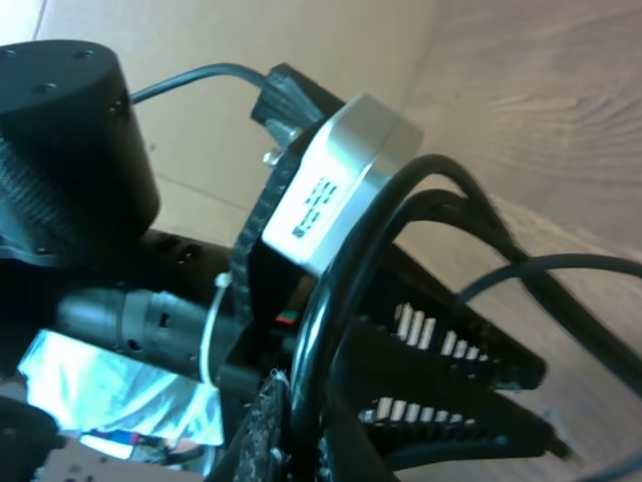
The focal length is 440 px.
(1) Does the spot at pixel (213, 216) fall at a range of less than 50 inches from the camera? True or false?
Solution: true
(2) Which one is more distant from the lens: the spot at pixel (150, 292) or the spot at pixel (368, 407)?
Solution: the spot at pixel (150, 292)
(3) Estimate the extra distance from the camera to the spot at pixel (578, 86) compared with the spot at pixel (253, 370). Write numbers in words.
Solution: thirteen inches
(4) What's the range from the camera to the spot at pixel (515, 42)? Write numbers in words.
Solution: twenty-three inches
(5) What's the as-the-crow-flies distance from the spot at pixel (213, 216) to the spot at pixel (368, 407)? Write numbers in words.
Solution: twenty-nine inches
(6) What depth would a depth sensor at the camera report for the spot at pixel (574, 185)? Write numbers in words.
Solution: sixteen inches
